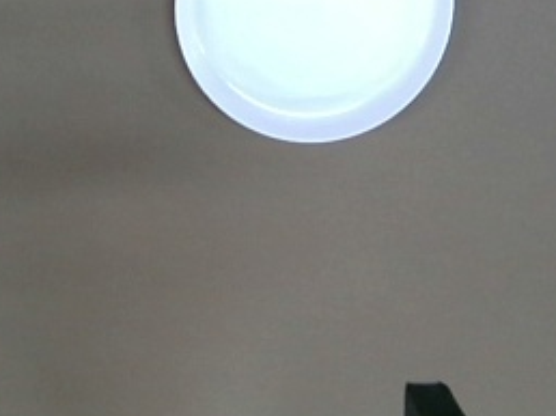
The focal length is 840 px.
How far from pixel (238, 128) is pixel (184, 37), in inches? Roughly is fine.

About 3 inches apart.

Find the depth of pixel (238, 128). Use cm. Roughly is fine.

It's roughly 59 centimetres from the lens.

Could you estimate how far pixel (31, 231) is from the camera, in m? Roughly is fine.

0.61 metres from the camera.

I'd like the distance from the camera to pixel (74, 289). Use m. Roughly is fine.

Depth: 0.63 metres.

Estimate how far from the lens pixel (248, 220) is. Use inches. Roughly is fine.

It's roughly 24 inches from the lens.

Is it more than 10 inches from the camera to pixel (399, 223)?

yes

